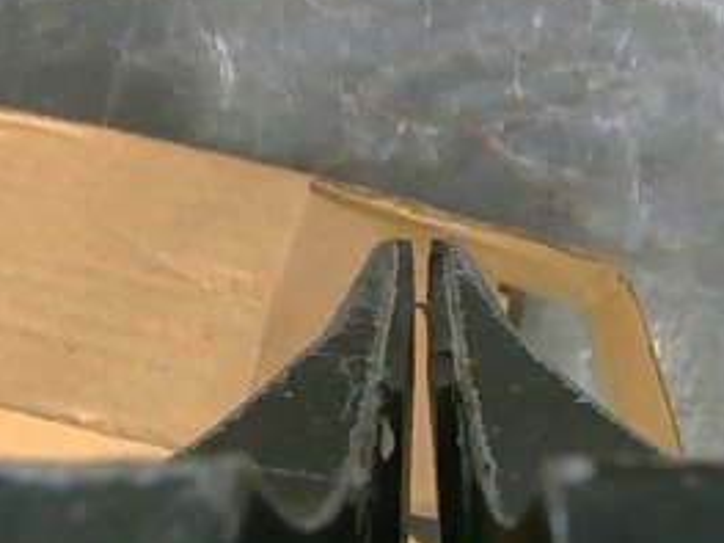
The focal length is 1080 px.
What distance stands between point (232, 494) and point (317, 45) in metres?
0.245

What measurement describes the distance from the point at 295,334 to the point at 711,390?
12.8 centimetres

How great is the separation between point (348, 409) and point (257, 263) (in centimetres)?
9.2

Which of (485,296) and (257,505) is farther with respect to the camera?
(485,296)

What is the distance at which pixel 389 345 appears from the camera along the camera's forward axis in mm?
109

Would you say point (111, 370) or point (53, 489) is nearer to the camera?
point (53, 489)

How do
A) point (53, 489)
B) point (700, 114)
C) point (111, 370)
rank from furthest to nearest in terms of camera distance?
point (700, 114), point (111, 370), point (53, 489)

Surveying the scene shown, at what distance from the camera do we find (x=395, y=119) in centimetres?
27.0

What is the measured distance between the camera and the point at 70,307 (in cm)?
18.2

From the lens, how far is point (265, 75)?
274 millimetres

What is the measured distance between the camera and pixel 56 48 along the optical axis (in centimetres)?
28.1

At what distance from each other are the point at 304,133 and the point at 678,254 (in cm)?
9.8

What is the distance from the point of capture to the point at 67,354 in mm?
180

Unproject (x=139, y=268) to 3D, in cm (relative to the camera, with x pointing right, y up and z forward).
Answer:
(-3.7, 0.1, 18.2)

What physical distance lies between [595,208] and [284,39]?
0.089 m

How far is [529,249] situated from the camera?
0.740 feet

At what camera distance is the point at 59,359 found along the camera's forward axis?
0.180m

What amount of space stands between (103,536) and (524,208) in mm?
239

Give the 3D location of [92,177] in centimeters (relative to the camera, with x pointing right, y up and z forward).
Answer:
(-4.6, 1.6, 18.6)

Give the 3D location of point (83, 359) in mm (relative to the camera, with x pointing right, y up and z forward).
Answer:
(-45, -14, 180)

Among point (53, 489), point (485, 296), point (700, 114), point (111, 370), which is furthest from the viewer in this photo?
point (700, 114)

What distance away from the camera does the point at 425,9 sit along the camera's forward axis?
267 millimetres

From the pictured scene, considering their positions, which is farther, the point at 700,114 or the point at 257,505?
the point at 700,114
